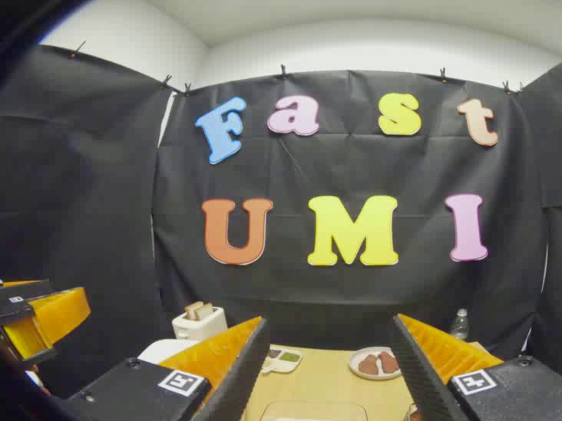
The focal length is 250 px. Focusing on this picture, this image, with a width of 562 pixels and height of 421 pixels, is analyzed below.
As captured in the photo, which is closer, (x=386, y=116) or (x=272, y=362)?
(x=272, y=362)

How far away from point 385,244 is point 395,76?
0.976 m

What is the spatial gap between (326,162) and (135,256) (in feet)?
3.061

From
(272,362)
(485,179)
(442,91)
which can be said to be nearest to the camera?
(272,362)

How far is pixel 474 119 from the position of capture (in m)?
0.851

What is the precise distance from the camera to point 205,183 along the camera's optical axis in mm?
1100

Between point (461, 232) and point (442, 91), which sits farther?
point (442, 91)

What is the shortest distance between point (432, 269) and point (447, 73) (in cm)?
134.6

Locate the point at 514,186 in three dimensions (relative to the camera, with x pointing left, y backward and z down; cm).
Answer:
(-101.8, -73.0, -14.8)

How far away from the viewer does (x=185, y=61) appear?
147.2 centimetres

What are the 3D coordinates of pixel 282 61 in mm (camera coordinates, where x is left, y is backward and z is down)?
(50, -1431, -1173)

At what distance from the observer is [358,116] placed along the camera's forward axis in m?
1.007

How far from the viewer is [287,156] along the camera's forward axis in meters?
1.055

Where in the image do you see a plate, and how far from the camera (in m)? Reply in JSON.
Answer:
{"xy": [377, 363], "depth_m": 0.615}

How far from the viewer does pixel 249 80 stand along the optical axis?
1.154m

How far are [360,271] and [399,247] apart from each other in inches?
7.37

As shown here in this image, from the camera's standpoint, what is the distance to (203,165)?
3.640 ft

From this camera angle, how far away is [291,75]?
1122mm
